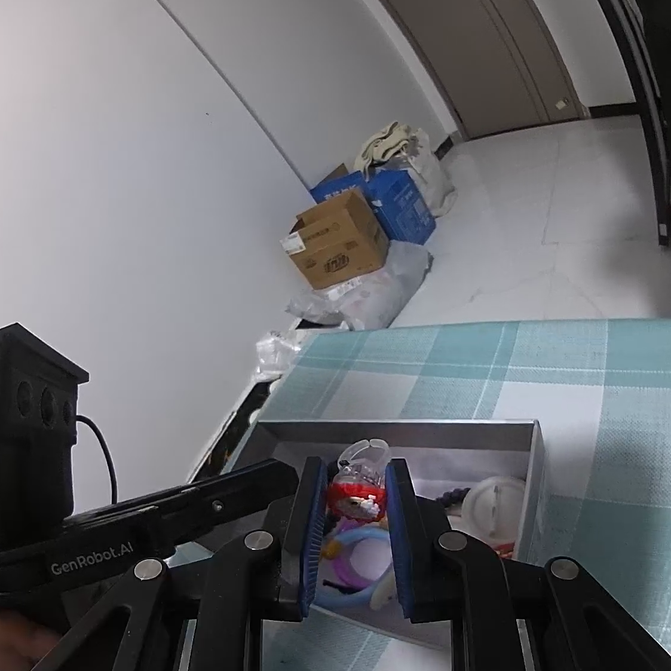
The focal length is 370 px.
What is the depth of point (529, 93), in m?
1.509
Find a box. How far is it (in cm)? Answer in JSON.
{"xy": [335, 241], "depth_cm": 103.8}
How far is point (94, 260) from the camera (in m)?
0.736
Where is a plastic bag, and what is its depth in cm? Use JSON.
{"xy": [368, 300], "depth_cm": 102.7}
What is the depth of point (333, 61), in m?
1.249
